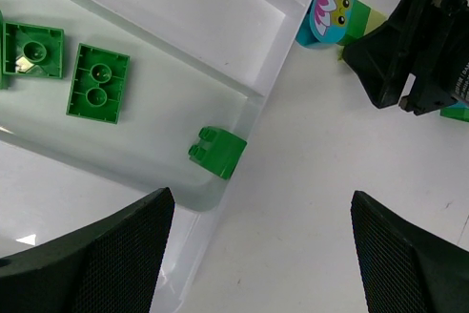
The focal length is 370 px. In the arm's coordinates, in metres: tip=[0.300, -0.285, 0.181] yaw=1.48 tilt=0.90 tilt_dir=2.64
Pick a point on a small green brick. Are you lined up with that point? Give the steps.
Small green brick: pixel (217, 151)
Going straight down, the gripper lands at: (175, 158)
Offset right in the picture ≈ 0.022 m
Offset up in the picture ≈ 0.008 m
Picture right, in the arm's axes = (cos(yaw), sin(yaw)) = (cos(1.48), sin(1.48)) = (0.091, 0.996)
Picture up, in the arm's axes = (-sin(yaw), cos(yaw)) = (-0.996, 0.091)
Move = offset right × picture right + offset up × picture up = 0.022 × (0.091, 0.996) + 0.008 × (-0.996, 0.091) = (-0.006, 0.023) m
Goal = tip + move = (0.300, -0.285) + (-0.006, 0.023) = (0.294, -0.262) m
Length of the move = √((-0.006)² + 0.023²) = 0.024 m
Lined up (within 0.02 m)? 0.024 ≥ 0.02, so no
